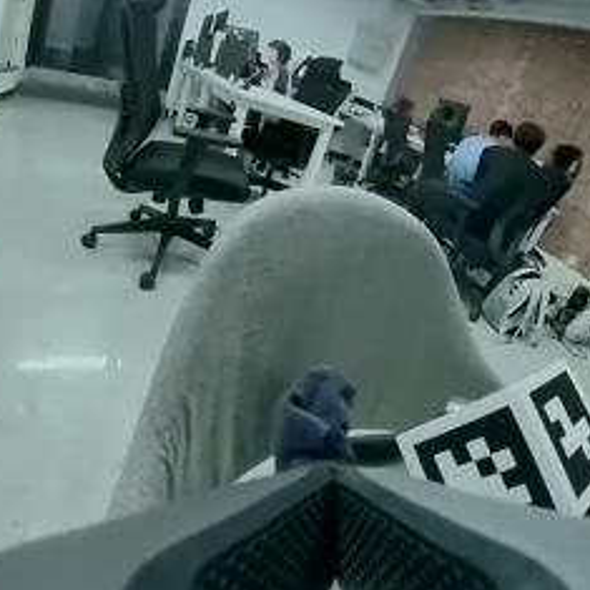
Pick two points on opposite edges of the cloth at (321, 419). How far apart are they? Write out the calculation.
Real size ≈ 4.7 cm
Edges: (282, 419), (347, 419)
Size in pixels = 347 − 282 = 65 px
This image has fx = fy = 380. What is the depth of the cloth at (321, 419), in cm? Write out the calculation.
Distance = focal length × real size ÷ size in pixels = 380 × 4.7 ÷ 65 = 27.5 cm
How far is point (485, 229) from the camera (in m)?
2.12
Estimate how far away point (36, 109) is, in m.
2.98
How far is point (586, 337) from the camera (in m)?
2.47
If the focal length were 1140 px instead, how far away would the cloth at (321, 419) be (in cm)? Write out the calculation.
Distance = focal length × real size ÷ size in pixels = 1140 × 4.7 ÷ 65 = 82.4 cm
